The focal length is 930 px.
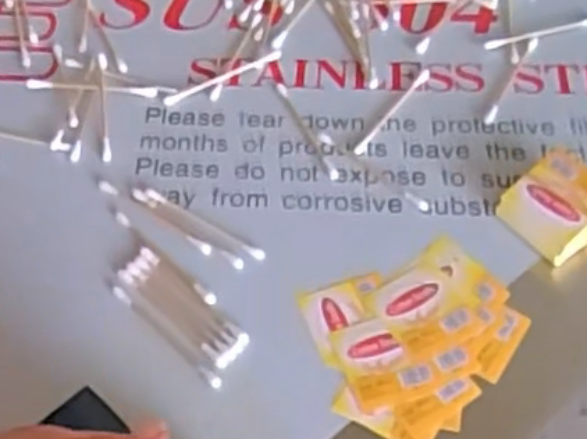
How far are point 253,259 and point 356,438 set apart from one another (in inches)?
4.03

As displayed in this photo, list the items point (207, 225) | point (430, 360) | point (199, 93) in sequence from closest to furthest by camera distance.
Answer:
point (430, 360)
point (207, 225)
point (199, 93)

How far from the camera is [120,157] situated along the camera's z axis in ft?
1.630

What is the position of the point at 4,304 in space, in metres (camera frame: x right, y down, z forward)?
(-0.140, 0.042, 0.444)

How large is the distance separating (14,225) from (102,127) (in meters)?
0.074

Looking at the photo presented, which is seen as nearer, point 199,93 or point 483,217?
point 483,217

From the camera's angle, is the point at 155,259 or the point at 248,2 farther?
the point at 248,2

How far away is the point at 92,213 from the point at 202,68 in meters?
0.116

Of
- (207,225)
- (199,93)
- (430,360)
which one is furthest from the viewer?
(199,93)

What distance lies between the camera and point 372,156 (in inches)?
19.57

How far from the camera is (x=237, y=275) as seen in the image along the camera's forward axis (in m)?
0.450

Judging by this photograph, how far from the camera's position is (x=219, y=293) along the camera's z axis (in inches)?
17.44

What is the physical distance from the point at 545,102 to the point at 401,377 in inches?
7.56

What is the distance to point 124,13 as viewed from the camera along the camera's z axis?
0.569 metres

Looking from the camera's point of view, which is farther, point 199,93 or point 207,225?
point 199,93

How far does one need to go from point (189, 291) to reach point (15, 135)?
14.3 cm

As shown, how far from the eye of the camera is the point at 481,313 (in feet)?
1.438

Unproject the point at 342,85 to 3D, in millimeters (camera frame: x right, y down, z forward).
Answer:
(28, -76, 530)

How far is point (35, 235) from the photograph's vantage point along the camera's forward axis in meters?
0.465

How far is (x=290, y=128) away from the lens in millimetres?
510

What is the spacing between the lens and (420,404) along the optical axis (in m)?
0.412

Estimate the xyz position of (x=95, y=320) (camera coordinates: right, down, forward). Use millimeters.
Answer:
(-94, 48, 436)

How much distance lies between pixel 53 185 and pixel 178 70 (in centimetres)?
10.4
